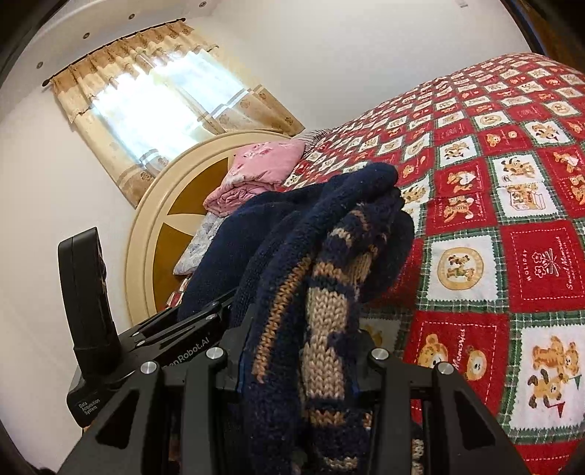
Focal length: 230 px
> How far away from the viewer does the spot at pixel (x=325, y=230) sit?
That's 9.7 cm.
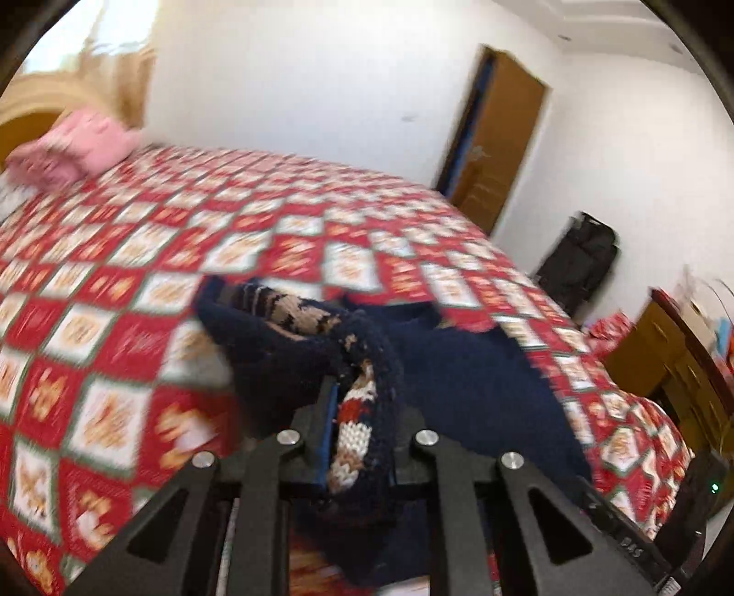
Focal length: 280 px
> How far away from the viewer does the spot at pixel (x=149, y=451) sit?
That's 15.6 cm.
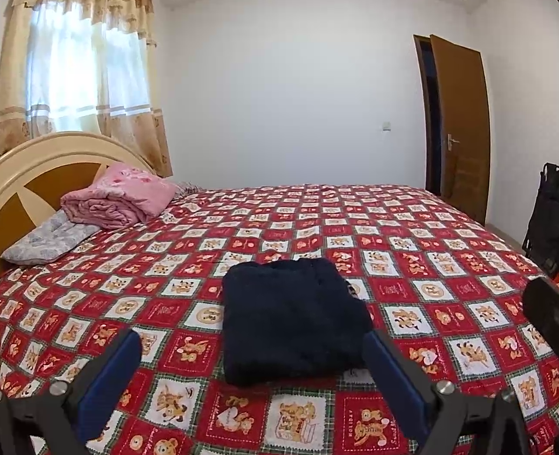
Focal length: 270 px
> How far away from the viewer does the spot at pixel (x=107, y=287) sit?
That's 54.8 cm.
